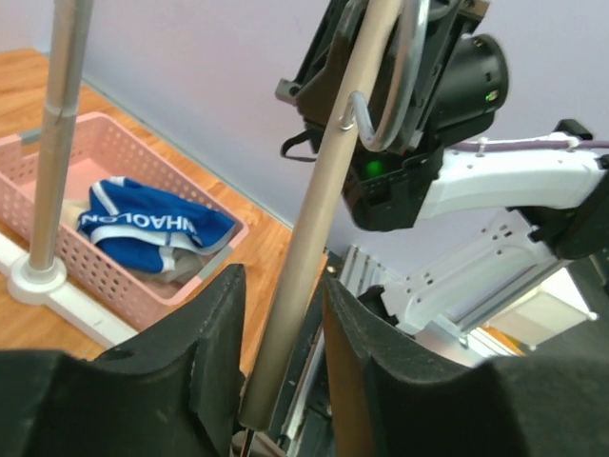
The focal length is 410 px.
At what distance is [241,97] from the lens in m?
0.804

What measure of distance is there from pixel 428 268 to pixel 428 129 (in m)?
0.274

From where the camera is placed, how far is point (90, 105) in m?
0.738

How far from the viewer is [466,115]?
0.975 feet

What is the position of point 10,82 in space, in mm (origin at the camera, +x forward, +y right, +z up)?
(665, -496, 247)

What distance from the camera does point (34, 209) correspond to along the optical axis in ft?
1.227

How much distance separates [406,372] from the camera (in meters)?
0.067

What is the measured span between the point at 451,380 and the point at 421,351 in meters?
0.044

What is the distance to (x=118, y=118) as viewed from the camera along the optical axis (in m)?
0.760

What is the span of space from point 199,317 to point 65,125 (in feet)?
0.934

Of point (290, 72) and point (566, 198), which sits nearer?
point (566, 198)

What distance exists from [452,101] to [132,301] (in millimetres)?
385

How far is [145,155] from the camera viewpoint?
24.10 inches

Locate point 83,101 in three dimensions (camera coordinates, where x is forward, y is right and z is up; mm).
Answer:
(736, -409, 235)

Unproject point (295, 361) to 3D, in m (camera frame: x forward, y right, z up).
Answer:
(0.602, -0.014, -0.195)

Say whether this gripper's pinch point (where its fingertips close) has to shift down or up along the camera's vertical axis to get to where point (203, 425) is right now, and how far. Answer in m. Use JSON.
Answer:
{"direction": "down", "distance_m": 0.025}

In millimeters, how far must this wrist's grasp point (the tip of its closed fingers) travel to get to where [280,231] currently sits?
642

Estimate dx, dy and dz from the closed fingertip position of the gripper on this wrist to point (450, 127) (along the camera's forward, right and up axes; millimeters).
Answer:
(161, 116, 95)

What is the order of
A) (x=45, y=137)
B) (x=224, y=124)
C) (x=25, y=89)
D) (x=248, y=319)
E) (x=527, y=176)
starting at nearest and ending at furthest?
(x=45, y=137), (x=527, y=176), (x=248, y=319), (x=25, y=89), (x=224, y=124)

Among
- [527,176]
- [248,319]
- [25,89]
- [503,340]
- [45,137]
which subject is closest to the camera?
[45,137]

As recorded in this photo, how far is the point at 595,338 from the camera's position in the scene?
336.0 centimetres

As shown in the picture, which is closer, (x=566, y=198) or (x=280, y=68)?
(x=566, y=198)

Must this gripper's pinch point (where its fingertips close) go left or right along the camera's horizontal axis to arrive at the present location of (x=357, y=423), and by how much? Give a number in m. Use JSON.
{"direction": "right", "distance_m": 0.020}

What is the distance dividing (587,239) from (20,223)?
63.3 cm

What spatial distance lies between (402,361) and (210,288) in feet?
0.229

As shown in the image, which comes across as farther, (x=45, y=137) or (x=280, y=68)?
(x=280, y=68)

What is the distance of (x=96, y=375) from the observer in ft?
0.137
